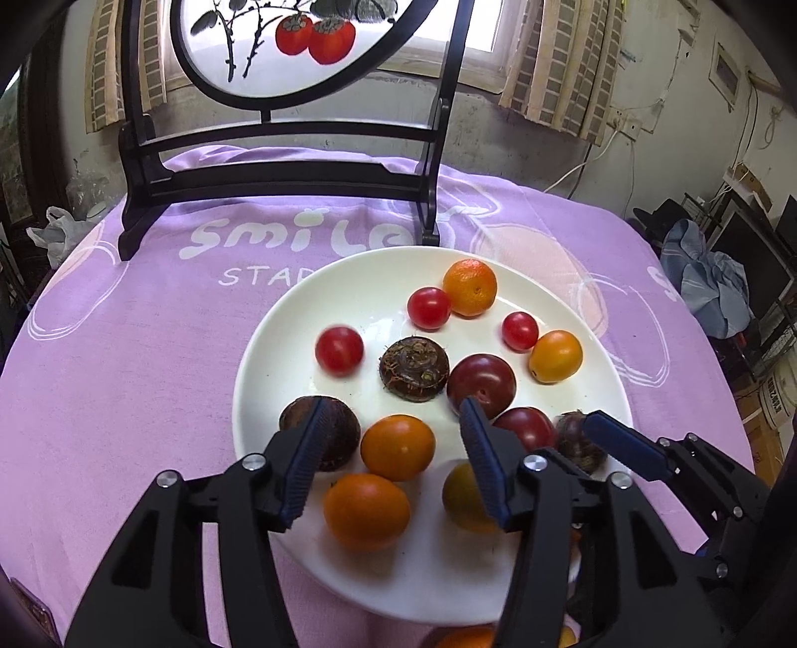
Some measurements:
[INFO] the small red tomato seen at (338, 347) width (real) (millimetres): 29
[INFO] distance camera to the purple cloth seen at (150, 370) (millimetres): 169
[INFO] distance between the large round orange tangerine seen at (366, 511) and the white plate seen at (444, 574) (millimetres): 62
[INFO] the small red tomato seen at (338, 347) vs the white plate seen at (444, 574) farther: small red tomato
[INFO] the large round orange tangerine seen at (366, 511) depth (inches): 4.4
